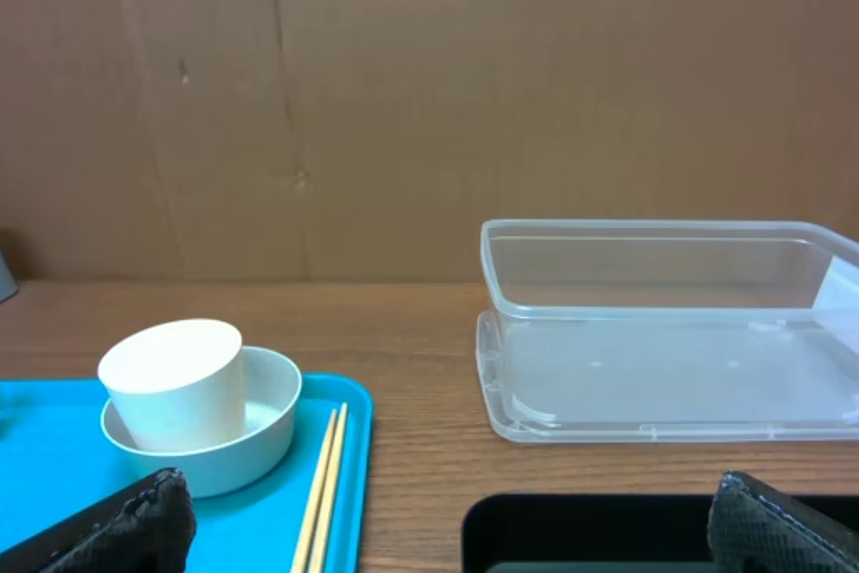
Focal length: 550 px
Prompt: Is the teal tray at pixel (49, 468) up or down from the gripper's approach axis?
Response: Down.

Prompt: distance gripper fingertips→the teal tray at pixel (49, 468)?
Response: 380 mm.

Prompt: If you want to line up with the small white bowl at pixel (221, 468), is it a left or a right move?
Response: Left.

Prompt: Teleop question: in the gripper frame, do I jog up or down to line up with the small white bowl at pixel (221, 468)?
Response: Down.

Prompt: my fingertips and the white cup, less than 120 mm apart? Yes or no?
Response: No.

